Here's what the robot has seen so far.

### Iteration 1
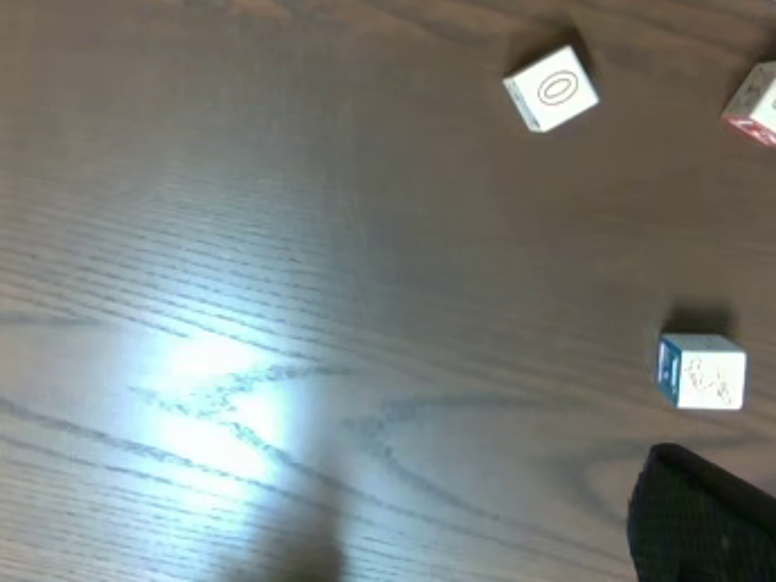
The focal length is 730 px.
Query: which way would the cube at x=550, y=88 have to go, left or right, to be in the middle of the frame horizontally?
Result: Left

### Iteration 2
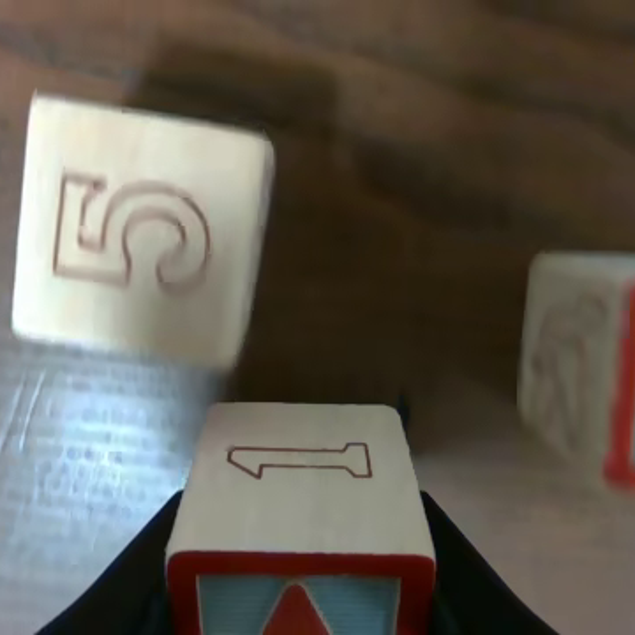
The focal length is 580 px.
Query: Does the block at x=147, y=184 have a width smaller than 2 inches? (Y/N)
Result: Y
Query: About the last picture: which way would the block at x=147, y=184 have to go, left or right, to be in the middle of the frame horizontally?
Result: Right
